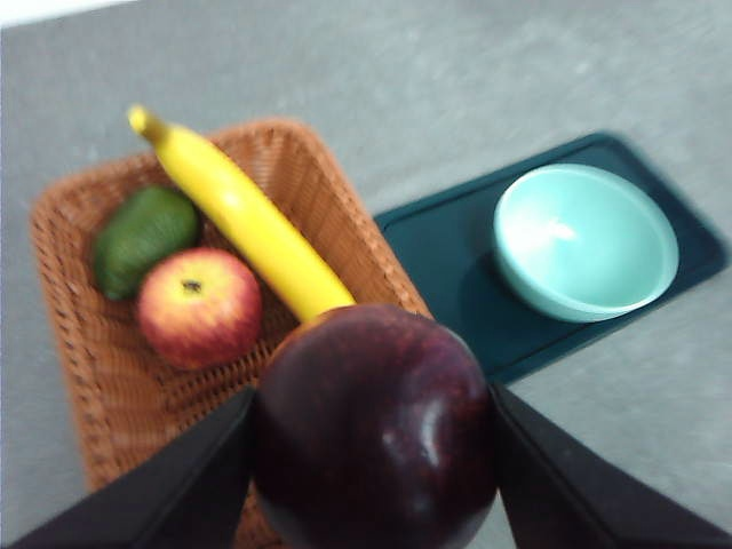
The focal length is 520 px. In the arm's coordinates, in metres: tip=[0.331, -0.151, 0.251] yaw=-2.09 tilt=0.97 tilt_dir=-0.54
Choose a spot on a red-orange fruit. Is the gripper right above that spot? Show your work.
Red-orange fruit: at (198, 307)
Where the gripper would land: (378, 400)
Error right in the image ~ -0.095 m
Error up in the image ~ 0.105 m
Image right, in the arm's axes = (cos(yaw), sin(yaw)) = (cos(-2.09), sin(-2.09)) = (-0.496, -0.868)
Image up, in the arm's axes = (-sin(yaw), cos(yaw)) = (0.868, -0.496)
Move = error right * image right + error up * image up = -0.095 * (-0.496, -0.868) + 0.105 * (0.868, -0.496) = (0.138, 0.030) m
Target = tip + move = (0.331, -0.151) + (0.138, 0.030) = (0.469, -0.121) m
Distance to move = sqrt(0.138**2 + 0.030**2) = 0.141 m
Lined up (within 0.02 m)? 0.141 >= 0.02, so no
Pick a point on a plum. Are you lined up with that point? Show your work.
Plum: at (375, 428)
Where the gripper would land: (378, 400)
Error right in the image ~ -0.001 m
Error up in the image ~ -0.016 m
Image right, in the arm's axes = (cos(yaw), sin(yaw)) = (cos(-2.09), sin(-2.09)) = (-0.496, -0.868)
Image up, in the arm's axes = (-sin(yaw), cos(yaw)) = (0.868, -0.496)
Move = error right * image right + error up * image up = -0.001 * (-0.496, -0.868) + (-0.016) * (0.868, -0.496) = (-0.013, 0.009) m
Target = tip + move = (0.331, -0.151) + (-0.013, 0.009) = (0.318, -0.142) m
Distance to move = sqrt((-0.013)**2 + 0.009**2) = 0.016 m
Lined up (within 0.02 m)? 0.016 < 0.02, so yes
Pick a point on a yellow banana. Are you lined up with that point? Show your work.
Yellow banana: at (241, 214)
Where the gripper would land: (378, 400)
Error right in the image ~ -0.082 m
Error up in the image ~ 0.179 m
Image right, in the arm's axes = (cos(yaw), sin(yaw)) = (cos(-2.09), sin(-2.09)) = (-0.496, -0.868)
Image up, in the arm's axes = (-sin(yaw), cos(yaw)) = (0.868, -0.496)
Move = error right * image right + error up * image up = -0.082 * (-0.496, -0.868) + 0.179 * (0.868, -0.496) = (0.196, -0.018) m
Target = tip + move = (0.331, -0.151) + (0.196, -0.018) = (0.527, -0.169) m
Distance to move = sqrt(0.196**2 + (-0.018)**2) = 0.197 m
Lined up (within 0.02 m)? 0.197 >= 0.02, so no
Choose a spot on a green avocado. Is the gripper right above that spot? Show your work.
Green avocado: at (144, 233)
Where the gripper would land: (378, 400)
Error right in the image ~ -0.140 m
Error up in the image ~ 0.162 m
Image right, in the arm's axes = (cos(yaw), sin(yaw)) = (cos(-2.09), sin(-2.09)) = (-0.496, -0.868)
Image up, in the arm's axes = (-sin(yaw), cos(yaw)) = (0.868, -0.496)
Move = error right * image right + error up * image up = -0.140 * (-0.496, -0.868) + 0.162 * (0.868, -0.496) = (0.210, 0.041) m
Target = tip + move = (0.331, -0.151) + (0.210, 0.041) = (0.541, -0.110) m
Distance to move = sqrt(0.210**2 + 0.041**2) = 0.214 m
Lined up (within 0.02 m)? 0.214 >= 0.02, so no
